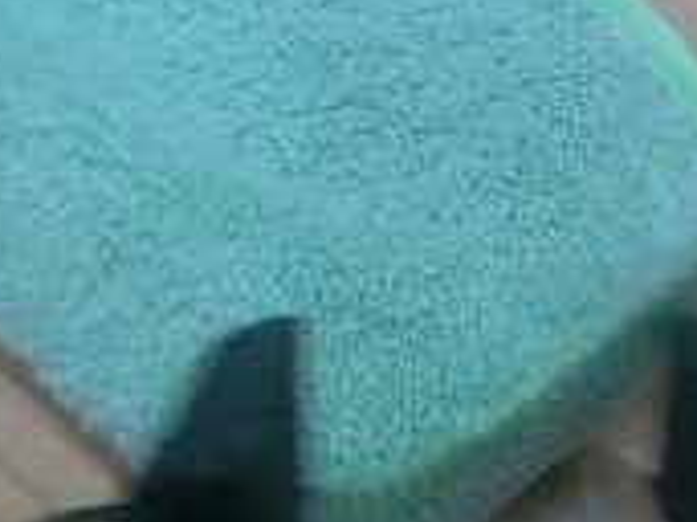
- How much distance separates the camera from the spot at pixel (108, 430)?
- The camera is 12.7 centimetres from the spot at pixel (108, 430).
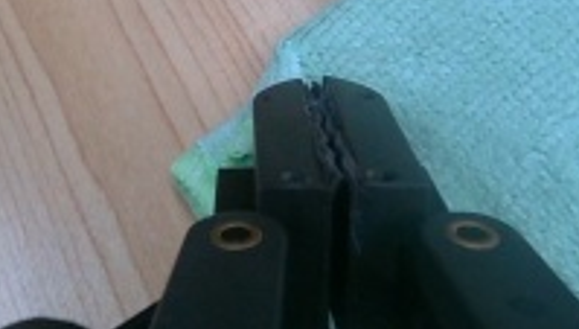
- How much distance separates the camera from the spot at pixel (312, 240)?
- The camera is 7.6 centimetres from the spot at pixel (312, 240).
